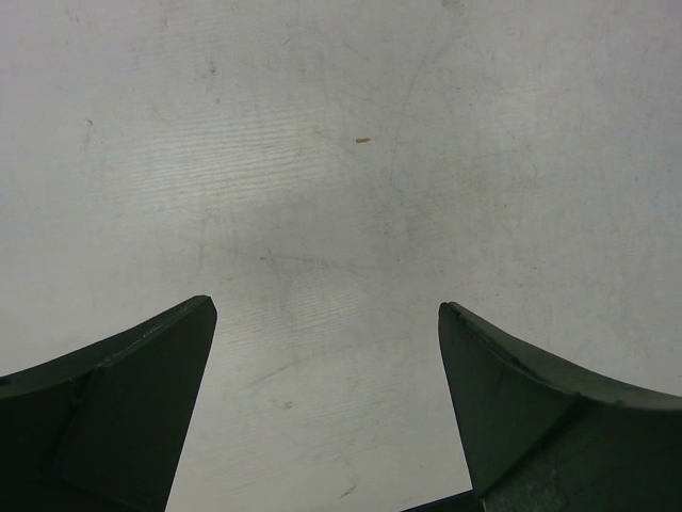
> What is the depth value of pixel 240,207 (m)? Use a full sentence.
The camera sees pixel 240,207 at a depth of 0.328 m.
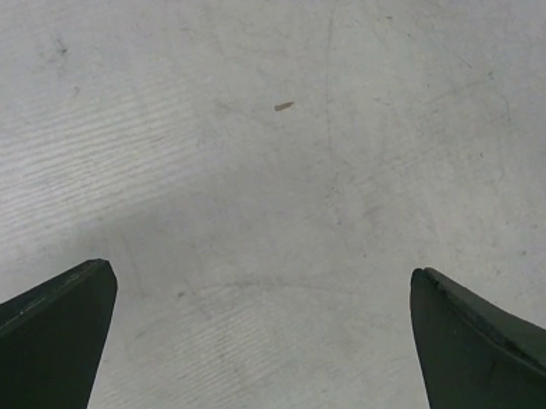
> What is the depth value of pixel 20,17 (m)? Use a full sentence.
The camera sees pixel 20,17 at a depth of 0.287 m.
